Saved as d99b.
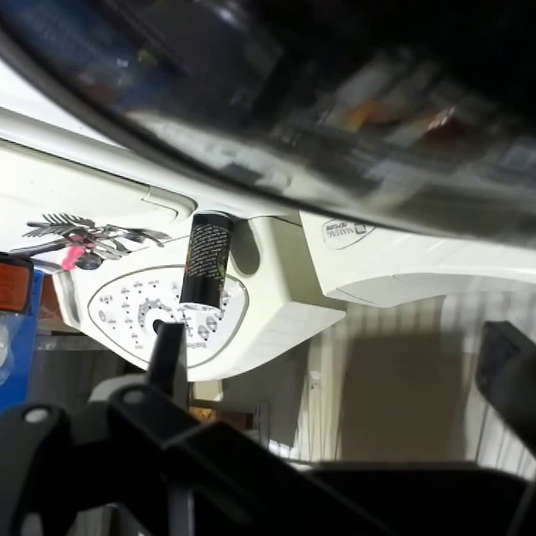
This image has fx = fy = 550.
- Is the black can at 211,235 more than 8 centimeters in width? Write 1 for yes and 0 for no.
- 0
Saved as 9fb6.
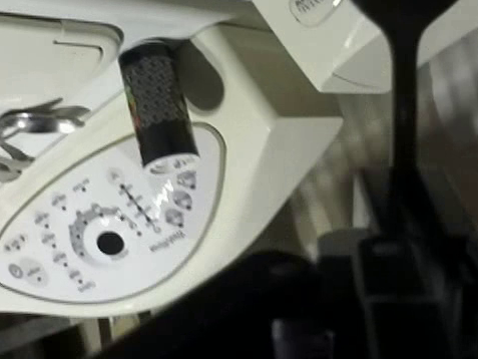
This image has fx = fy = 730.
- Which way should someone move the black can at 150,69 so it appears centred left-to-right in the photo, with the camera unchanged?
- right
